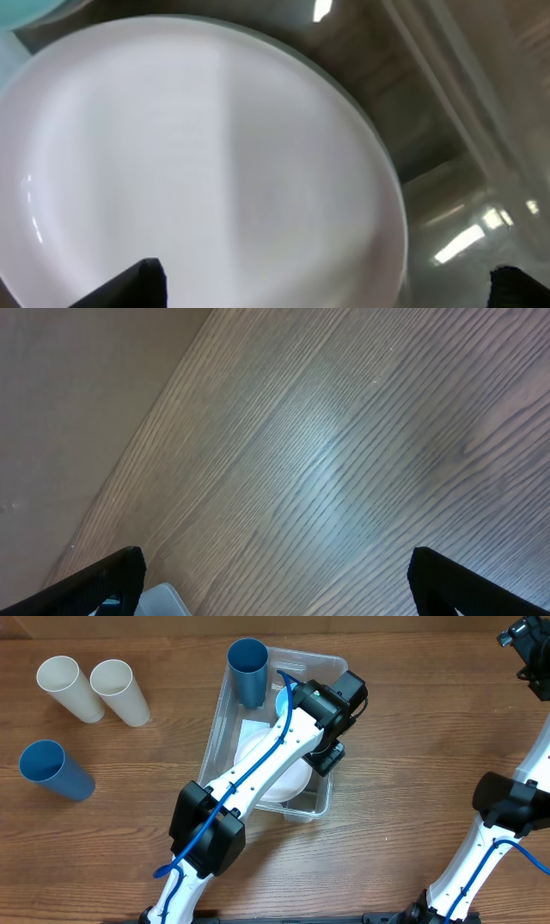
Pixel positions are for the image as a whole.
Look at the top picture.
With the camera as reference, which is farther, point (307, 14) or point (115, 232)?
point (115, 232)

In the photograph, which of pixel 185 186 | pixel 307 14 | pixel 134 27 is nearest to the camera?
pixel 134 27

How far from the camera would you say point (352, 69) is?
19.6 centimetres

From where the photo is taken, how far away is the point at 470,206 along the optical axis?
21.0 centimetres

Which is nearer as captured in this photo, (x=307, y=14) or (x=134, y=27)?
(x=134, y=27)

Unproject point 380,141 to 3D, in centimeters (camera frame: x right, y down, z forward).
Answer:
(4.4, -0.5, 18.6)

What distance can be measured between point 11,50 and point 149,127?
0.09 metres

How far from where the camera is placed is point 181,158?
207 millimetres

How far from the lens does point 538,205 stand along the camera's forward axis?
0.20 meters

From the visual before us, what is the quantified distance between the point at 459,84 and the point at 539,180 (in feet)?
0.20

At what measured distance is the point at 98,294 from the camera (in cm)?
8.1

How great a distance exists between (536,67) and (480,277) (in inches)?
4.32

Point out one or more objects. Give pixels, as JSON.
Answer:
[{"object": "clear wall", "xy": [484, 133]}]

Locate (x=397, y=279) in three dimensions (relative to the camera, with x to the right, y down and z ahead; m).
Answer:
(0.055, 0.056, 0.203)

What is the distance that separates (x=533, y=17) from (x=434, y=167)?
0.08 meters

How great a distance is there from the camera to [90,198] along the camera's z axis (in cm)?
22.0

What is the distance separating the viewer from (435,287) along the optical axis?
0.23m

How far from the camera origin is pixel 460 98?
19.1 cm
